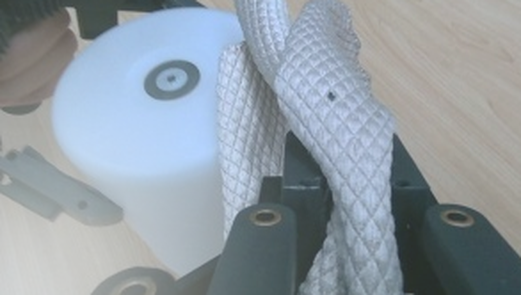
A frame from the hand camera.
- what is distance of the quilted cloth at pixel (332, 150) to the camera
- ~81 mm
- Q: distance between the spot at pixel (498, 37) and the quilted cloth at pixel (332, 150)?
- ~296 mm
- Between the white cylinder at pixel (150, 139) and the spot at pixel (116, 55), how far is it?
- ~42 mm
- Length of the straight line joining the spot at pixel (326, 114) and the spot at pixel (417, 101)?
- ~212 mm
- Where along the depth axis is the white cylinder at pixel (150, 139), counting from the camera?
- ~127 mm
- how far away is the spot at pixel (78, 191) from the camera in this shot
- ~135 mm
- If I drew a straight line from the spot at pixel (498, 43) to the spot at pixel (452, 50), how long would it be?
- ~41 mm
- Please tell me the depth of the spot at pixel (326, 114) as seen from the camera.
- ~83 mm
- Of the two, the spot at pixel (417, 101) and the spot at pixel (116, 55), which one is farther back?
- the spot at pixel (417, 101)
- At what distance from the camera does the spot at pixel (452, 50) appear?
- ~293 mm
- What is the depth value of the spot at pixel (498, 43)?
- ~293 mm
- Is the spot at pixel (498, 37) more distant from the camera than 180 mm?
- yes
